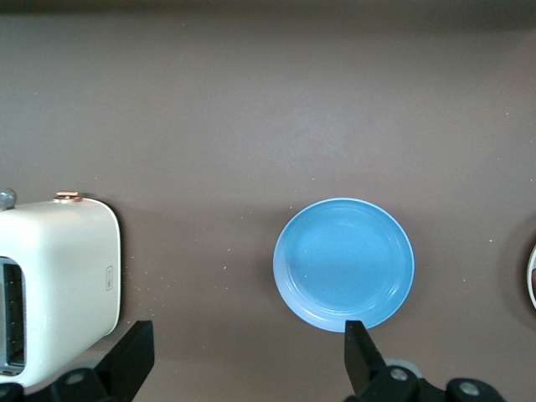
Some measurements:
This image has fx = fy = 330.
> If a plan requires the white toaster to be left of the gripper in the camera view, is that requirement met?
Yes.
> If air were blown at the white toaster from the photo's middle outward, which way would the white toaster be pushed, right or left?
Left.
